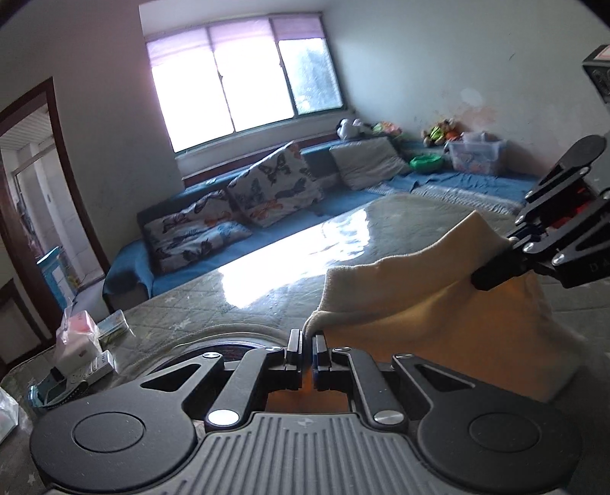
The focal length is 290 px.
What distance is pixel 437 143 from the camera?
200.7 centimetres

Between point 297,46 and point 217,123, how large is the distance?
1.325 metres

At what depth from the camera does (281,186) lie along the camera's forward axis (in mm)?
1930

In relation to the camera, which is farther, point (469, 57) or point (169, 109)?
point (169, 109)

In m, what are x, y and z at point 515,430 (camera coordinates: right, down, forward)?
(0.048, 0.038, 0.044)

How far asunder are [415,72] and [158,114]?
2.157 m

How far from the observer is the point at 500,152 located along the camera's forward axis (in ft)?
4.946

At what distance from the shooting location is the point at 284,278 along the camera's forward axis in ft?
1.456

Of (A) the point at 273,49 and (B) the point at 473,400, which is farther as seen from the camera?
(A) the point at 273,49

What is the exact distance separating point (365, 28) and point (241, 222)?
2.358 m

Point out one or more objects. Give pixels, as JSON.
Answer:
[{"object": "cream-coloured garment", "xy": [439, 297]}, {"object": "glass-topped table", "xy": [267, 274]}]

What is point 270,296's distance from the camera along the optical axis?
0.411m

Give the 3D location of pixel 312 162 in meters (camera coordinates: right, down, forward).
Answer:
(0.039, -0.824, 2.099)

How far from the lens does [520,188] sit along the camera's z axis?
1.309 metres

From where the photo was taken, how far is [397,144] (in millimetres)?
2354

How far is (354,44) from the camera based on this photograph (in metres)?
2.304

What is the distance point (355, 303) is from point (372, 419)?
123 millimetres
